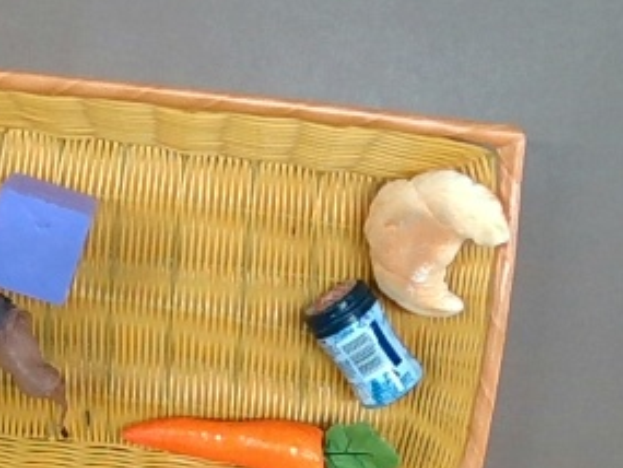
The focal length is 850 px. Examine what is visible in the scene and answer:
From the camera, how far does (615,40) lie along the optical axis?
0.611 meters

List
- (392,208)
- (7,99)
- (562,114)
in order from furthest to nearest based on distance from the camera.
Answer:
(562,114) → (392,208) → (7,99)

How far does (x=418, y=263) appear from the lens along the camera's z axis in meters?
0.550

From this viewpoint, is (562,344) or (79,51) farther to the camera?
(562,344)

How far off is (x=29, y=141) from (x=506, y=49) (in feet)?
1.054

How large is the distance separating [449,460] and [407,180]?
190mm

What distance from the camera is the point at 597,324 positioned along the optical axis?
0.627 metres

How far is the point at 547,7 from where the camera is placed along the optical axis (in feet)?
1.980

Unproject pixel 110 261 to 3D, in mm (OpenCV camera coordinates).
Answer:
(-139, 18, 574)

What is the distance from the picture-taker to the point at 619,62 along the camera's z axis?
2.012ft

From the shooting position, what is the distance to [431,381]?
58.9 cm

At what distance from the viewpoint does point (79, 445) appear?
0.576 meters

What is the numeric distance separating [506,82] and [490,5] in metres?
0.050

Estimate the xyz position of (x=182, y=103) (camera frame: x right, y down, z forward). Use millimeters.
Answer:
(-78, -76, 511)

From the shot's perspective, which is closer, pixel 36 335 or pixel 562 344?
pixel 36 335

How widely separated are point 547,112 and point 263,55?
0.194 metres

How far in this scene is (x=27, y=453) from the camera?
558 mm

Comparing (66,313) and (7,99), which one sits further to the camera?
(66,313)

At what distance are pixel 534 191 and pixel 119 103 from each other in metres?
0.288

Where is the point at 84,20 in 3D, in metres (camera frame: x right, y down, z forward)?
(-0.151, -0.140, 0.564)

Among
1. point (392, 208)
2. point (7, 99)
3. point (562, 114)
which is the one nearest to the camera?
point (7, 99)

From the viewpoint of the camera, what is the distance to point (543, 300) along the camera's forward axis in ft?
2.035

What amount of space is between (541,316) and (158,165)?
287 mm
